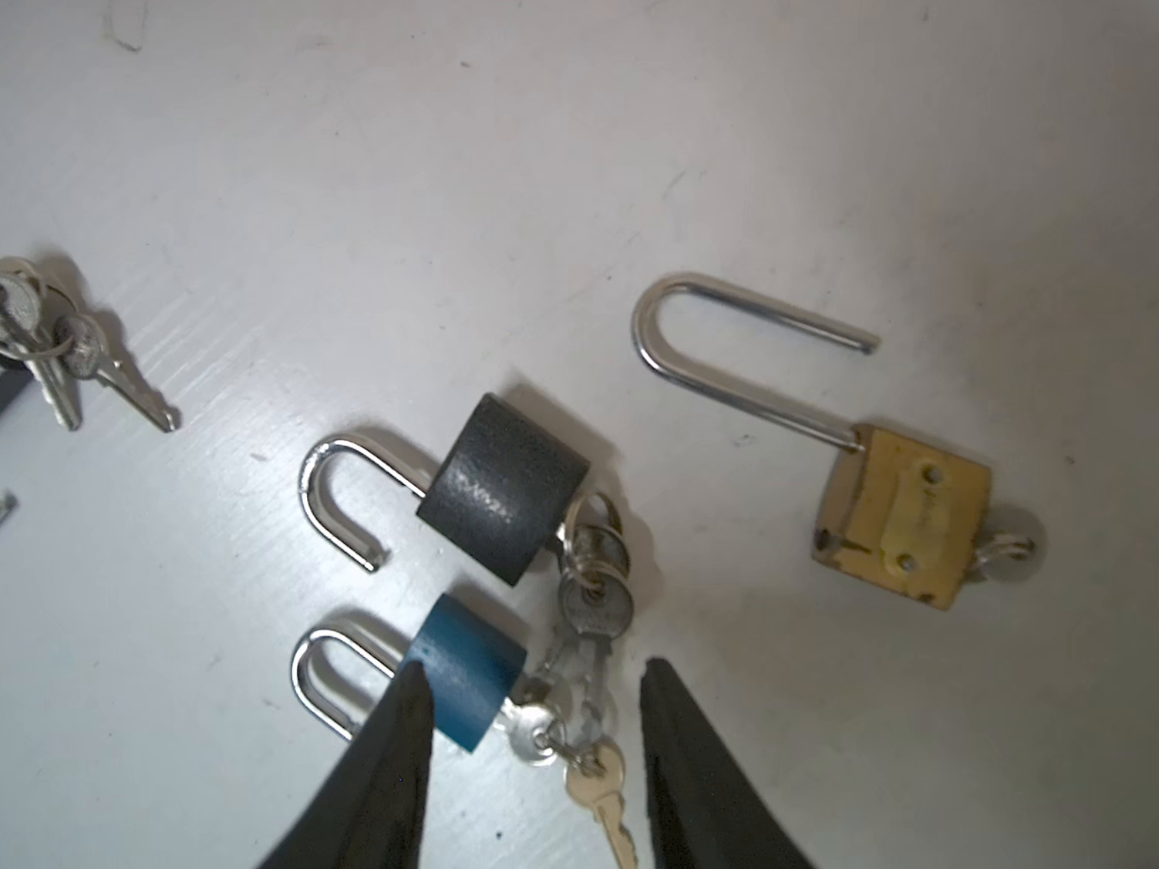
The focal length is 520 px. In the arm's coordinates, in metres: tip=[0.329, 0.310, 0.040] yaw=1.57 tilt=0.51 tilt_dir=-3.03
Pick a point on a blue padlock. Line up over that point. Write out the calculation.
Blue padlock: at (470, 658)
Where the gripper would land: (539, 623)
Offset right in the picture ~ -0.015 m
Offset up in the picture ~ -0.004 m
Picture right, in the arm's axes = (cos(yaw), sin(yaw)) = (cos(1.57), sin(1.57)) = (0.001, 1.000)
Picture up, in the arm's axes = (-sin(yaw), cos(yaw)) = (-1.000, 0.001)
Move = offset right * picture right + offset up * picture up = -0.015 * (0.001, 1.000) + (-0.004) * (-1.000, 0.001) = (0.004, -0.015) m
Goal = tip + move = (0.329, 0.310) + (0.004, -0.015) = (0.333, 0.295) m
Distance to move = sqrt(0.004**2 + (-0.015)**2) = 0.016 m
Lined up already (within 0.02 m)? 0.016 < 0.02, so yes
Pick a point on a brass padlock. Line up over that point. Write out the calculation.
Brass padlock: at (912, 533)
Where the gripper would land: (539, 623)
Offset right in the picture ~ 0.077 m
Offset up in the picture ~ 0.023 m
Picture right, in the arm's axes = (cos(yaw), sin(yaw)) = (cos(1.57), sin(1.57)) = (0.001, 1.000)
Picture up, in the arm's axes = (-sin(yaw), cos(yaw)) = (-1.000, 0.001)
Move = offset right * picture right + offset up * picture up = 0.077 * (0.001, 1.000) + 0.023 * (-1.000, 0.001) = (-0.023, 0.077) m
Goal = tip + move = (0.329, 0.310) + (-0.023, 0.077) = (0.306, 0.387) m
Distance to move = sqrt((-0.023)**2 + 0.077**2) = 0.080 m
Lined up already (within 0.02 m)? 0.080 >= 0.02, so no
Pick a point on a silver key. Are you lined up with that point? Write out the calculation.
Silver key: at (7, 308)
Where the gripper would land: (539, 623)
Offset right in the picture ~ -0.132 m
Offset up in the picture ~ 0.072 m
Picture right, in the arm's axes = (cos(yaw), sin(yaw)) = (cos(1.57), sin(1.57)) = (0.001, 1.000)
Picture up, in the arm's axes = (-sin(yaw), cos(yaw)) = (-1.000, 0.001)
Move = offset right * picture right + offset up * picture up = -0.132 * (0.001, 1.000) + 0.072 * (-1.000, 0.001) = (-0.072, -0.132) m
Goal = tip + move = (0.329, 0.310) + (-0.072, -0.132) = (0.257, 0.178) m
Distance to move = sqrt((-0.072)**2 + (-0.132)**2) = 0.150 m
Lined up (within 0.02 m)? 0.150 >= 0.02, so no
